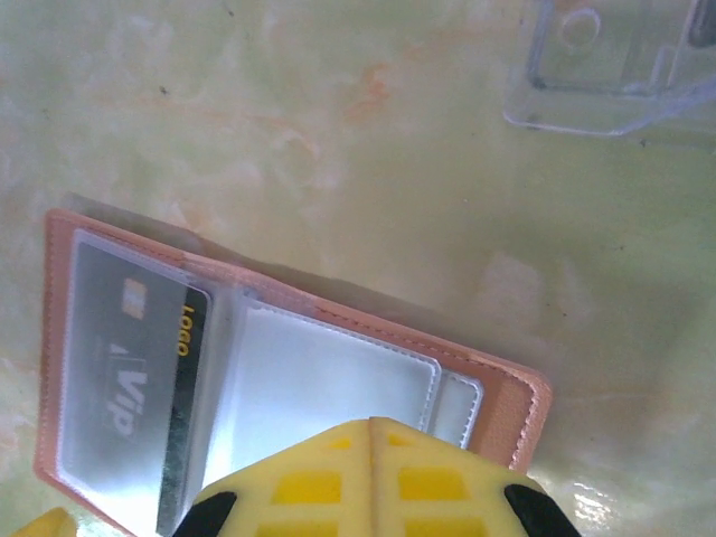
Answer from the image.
The gripper lines up with the wallet at pixel (190,366) by moving to the left.
The thin credit card at pixel (138,316) is out of line with the gripper, and to fix that it must be moved in the image to the right.
